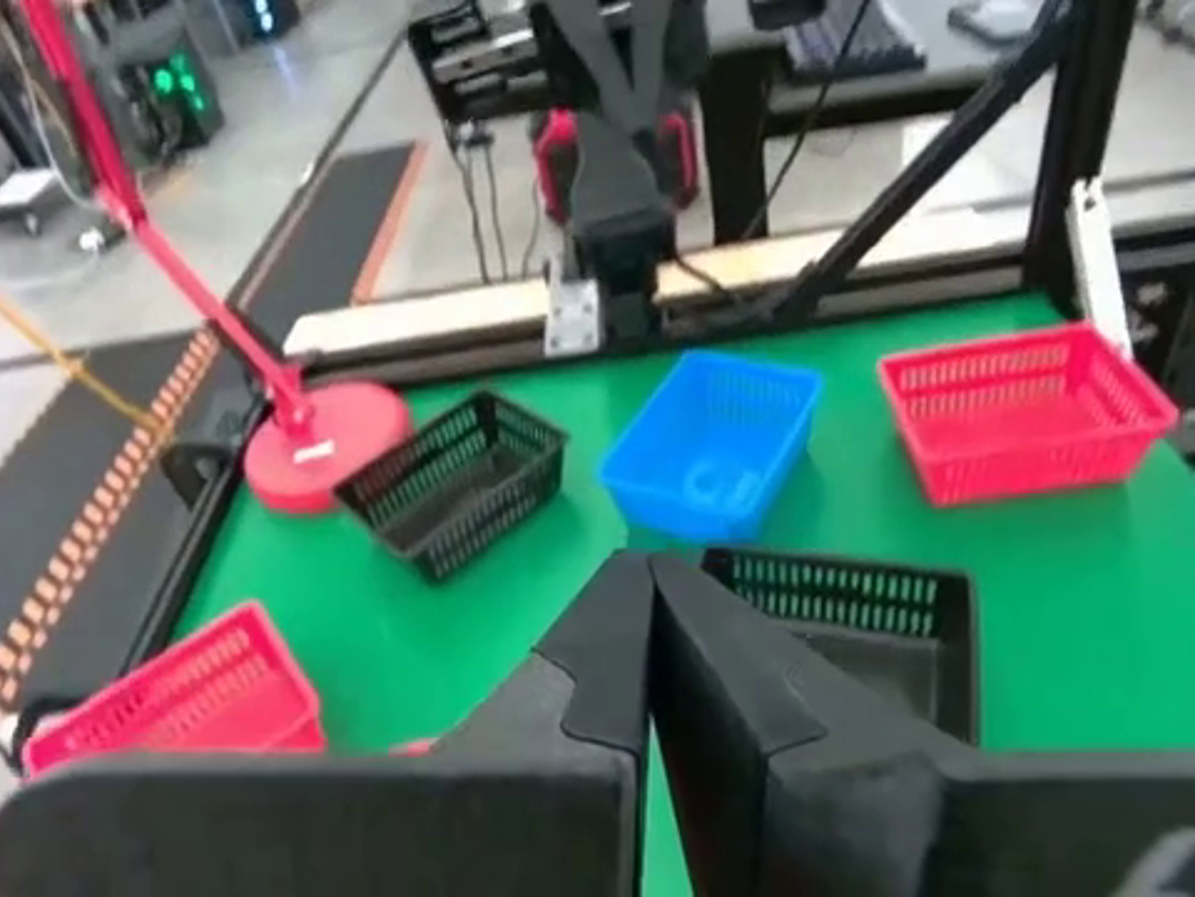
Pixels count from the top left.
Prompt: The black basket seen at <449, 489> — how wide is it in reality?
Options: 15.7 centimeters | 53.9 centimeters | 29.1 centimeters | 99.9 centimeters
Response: 15.7 centimeters

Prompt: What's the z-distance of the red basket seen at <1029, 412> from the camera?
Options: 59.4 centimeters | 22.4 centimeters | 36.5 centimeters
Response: 59.4 centimeters

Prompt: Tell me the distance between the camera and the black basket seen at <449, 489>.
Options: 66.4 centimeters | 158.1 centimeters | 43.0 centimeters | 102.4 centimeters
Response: 66.4 centimeters

